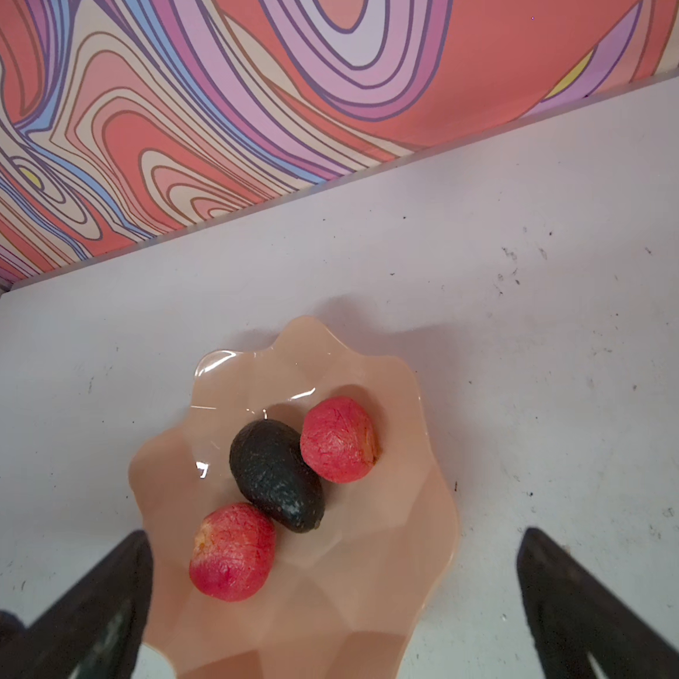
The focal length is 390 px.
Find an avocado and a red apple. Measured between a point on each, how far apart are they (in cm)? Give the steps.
Avocado: at (278, 483), depth ≈ 27.9 cm
Red apple: at (236, 539), depth ≈ 26.4 cm
Difference across the image ≈ 4.0 cm
Depth difference = 27.9 - 26.4 = 1.5 cm
Straight-line distance = √(difference across the image² + depth difference²) = √(4.0² + 1.5²) = 4.3 cm
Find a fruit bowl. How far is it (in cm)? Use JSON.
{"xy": [329, 619], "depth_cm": 25.9}
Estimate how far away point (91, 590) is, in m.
0.074
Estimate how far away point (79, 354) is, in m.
0.530
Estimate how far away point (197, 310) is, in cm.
48.2
